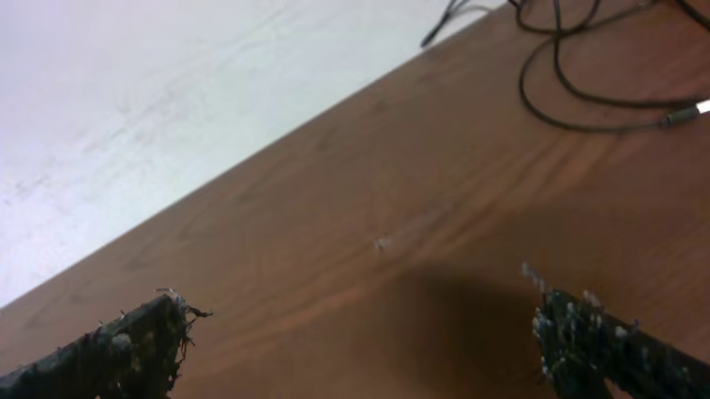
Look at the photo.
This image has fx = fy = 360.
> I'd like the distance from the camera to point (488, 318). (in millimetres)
249 millimetres, roughly.
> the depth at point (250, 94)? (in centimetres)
About 52.7 centimetres from the camera.
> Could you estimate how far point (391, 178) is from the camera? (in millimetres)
Depth: 395 millimetres.
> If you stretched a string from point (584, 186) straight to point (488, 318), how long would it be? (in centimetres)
About 13.3 centimetres apart.
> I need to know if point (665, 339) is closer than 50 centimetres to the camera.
Yes
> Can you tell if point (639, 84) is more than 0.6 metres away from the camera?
No
